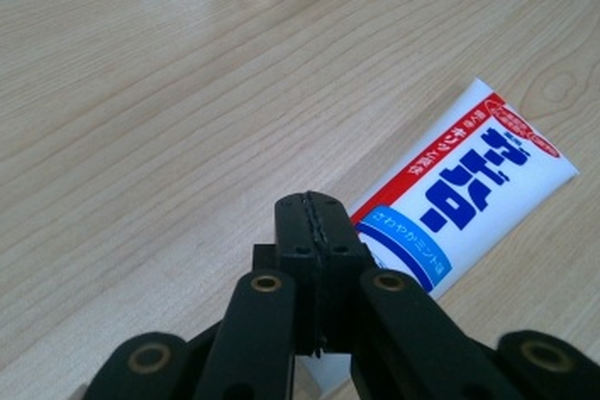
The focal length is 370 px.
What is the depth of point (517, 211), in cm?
14.3
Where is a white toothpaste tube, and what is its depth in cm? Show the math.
Pixel: (482, 170)
Endpoints: (411, 151), (500, 237)
Span in pixels = sqrt((500 - 411)**2 + (237 - 151)**2) = 124 px
Real span ~ 4.8 cm
Depth = focal length * real span / span in pixels = 370 * 4.8 / 124 = 14.3 cm
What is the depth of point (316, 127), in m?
0.17
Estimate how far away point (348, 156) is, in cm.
16.5
